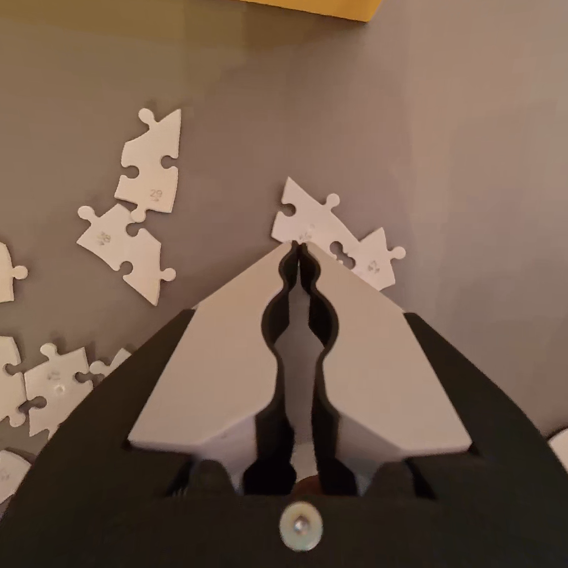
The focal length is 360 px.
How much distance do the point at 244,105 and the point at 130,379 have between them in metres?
0.121

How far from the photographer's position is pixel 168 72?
149 millimetres

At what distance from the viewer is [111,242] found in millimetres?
152

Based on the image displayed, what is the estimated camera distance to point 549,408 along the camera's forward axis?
16.5cm

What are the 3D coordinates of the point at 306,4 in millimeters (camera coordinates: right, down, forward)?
(9, -110, 140)

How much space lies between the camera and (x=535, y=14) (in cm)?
14.9

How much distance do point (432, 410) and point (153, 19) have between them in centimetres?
17.3

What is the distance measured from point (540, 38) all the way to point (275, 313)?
0.170 m

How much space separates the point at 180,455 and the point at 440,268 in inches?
5.32

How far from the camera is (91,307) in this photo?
156 millimetres

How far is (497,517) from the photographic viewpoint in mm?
53

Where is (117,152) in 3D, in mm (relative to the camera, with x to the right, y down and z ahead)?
(-68, -54, 151)

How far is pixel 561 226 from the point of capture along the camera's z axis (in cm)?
15.8

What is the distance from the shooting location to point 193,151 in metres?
0.152

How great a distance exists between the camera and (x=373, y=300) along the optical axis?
99 millimetres

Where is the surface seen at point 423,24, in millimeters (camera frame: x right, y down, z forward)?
(60, -110, 149)
